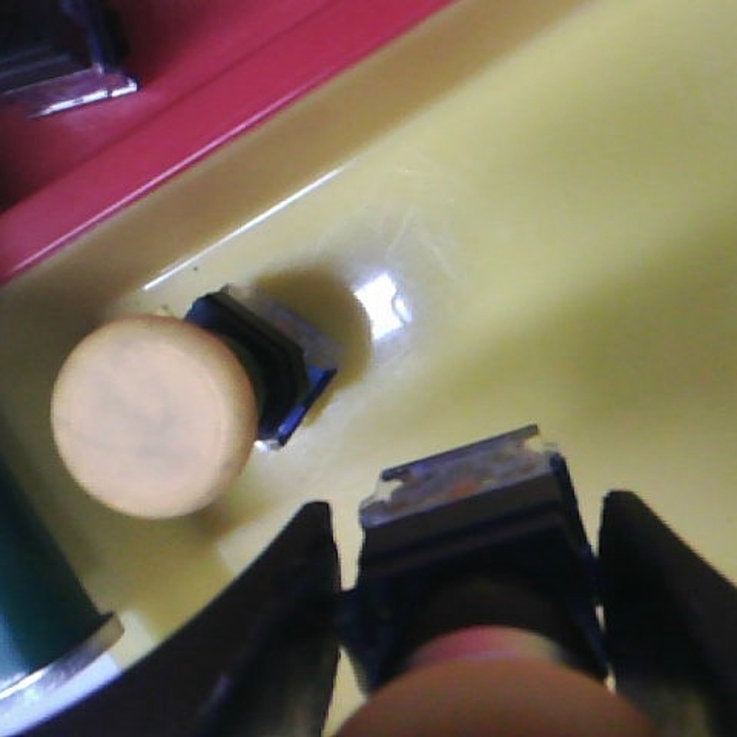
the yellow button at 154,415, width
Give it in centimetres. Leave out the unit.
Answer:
4.0
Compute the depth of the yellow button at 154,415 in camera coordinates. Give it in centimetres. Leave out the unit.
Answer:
15.1
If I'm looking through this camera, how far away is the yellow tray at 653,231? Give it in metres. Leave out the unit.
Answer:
0.221
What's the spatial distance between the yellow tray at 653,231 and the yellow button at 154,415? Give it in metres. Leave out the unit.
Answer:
0.145
